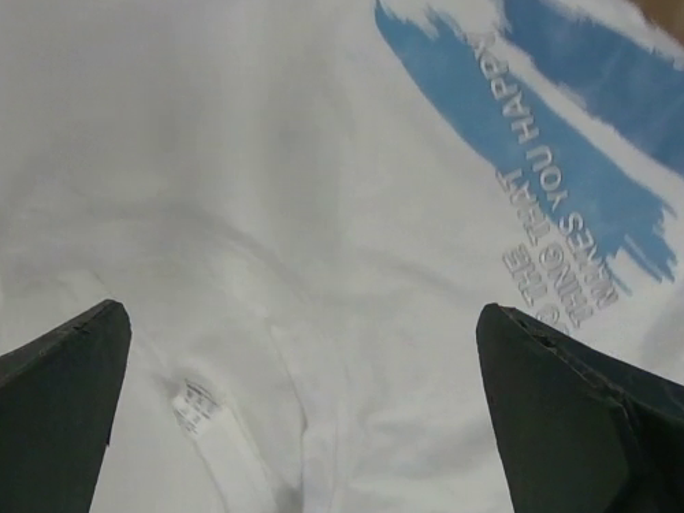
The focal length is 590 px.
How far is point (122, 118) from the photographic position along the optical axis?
0.225 metres

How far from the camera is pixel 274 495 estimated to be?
0.928ft

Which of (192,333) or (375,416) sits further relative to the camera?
(375,416)

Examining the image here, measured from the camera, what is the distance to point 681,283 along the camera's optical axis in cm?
32.4

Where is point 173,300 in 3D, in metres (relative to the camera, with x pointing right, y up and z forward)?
(-0.071, -0.018, 0.247)

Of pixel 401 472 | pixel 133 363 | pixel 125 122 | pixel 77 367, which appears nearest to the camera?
pixel 77 367

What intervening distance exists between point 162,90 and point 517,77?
15.7 cm

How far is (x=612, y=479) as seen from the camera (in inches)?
3.40

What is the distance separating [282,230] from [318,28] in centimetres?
8.5

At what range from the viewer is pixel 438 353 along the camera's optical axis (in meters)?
0.291

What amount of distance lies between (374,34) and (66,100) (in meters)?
0.126

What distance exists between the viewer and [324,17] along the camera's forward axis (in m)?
0.239

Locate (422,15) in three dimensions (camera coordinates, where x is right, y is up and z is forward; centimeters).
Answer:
(3.4, 10.3, 25.0)

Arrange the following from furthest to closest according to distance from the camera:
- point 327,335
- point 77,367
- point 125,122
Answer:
point 327,335, point 125,122, point 77,367

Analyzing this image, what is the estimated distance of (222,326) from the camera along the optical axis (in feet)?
0.840

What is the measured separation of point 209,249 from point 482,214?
0.127m

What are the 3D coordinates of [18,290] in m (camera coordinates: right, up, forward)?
(-0.128, -0.013, 0.228)

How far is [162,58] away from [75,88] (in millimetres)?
34

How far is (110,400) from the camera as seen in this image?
0.132 metres

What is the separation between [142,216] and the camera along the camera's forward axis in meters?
0.236

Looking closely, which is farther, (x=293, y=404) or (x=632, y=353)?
(x=632, y=353)

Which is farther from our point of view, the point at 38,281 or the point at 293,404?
the point at 293,404

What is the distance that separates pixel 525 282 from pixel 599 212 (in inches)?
2.04
